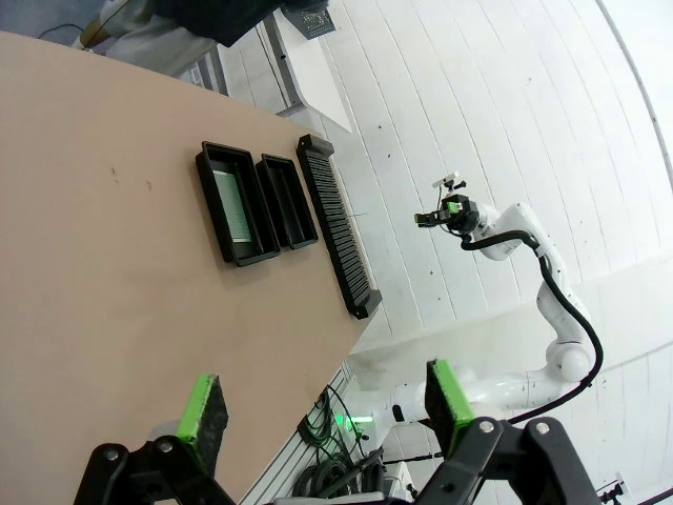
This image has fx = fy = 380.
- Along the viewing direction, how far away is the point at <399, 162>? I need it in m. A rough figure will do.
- 2.01 m
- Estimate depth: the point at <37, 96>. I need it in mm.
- 278 mm
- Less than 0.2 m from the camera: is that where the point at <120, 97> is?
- no
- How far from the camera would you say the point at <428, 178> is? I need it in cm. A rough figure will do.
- 197 cm
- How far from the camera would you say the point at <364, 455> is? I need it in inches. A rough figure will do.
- 42 in
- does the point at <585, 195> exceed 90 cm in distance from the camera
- yes
